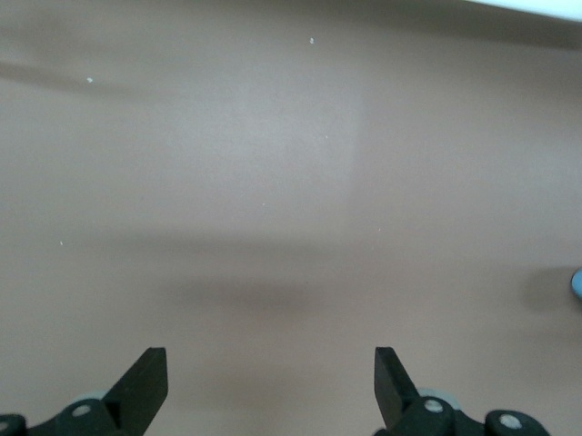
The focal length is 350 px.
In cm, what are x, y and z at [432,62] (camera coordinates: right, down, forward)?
(22.0, -25.5, 55.7)

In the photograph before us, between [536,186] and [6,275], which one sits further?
[536,186]

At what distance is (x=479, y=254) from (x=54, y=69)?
73.3 cm

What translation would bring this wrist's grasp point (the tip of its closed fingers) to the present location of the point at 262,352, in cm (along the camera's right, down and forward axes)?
(-4.3, 16.1, 43.5)

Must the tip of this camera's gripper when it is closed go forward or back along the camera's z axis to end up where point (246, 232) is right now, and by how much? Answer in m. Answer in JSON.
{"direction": "forward", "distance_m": 0.400}

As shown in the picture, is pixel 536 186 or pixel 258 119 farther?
pixel 536 186

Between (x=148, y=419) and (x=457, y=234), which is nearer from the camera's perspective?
(x=148, y=419)

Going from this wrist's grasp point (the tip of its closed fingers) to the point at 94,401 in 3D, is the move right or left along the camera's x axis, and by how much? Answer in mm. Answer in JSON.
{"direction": "left", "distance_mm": 52}

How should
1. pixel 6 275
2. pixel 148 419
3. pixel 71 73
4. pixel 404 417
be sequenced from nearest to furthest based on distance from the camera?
pixel 404 417 < pixel 148 419 < pixel 71 73 < pixel 6 275

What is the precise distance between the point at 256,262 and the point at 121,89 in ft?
1.077

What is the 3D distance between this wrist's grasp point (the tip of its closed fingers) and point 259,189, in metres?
0.411

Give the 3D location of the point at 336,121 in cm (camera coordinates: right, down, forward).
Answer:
(6.8, -15.8, 55.4)

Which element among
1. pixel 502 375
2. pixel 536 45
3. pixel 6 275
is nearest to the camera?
pixel 6 275

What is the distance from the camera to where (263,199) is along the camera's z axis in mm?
559

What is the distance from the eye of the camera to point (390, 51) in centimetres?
54.7

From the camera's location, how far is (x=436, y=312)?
0.626 m

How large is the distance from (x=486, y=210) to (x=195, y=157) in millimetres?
493

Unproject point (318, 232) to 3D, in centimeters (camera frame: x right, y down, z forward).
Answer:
(4.1, 1.7, 57.8)

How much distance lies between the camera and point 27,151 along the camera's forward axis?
50.8 centimetres

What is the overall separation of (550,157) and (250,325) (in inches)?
23.29

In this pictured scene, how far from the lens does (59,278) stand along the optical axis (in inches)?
21.32

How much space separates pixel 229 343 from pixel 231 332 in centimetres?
2.0

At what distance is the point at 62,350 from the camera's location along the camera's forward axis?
559mm

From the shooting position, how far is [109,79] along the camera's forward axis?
0.506 meters

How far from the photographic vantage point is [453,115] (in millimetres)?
574

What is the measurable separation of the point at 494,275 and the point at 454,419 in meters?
0.617

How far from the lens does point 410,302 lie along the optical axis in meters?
0.617
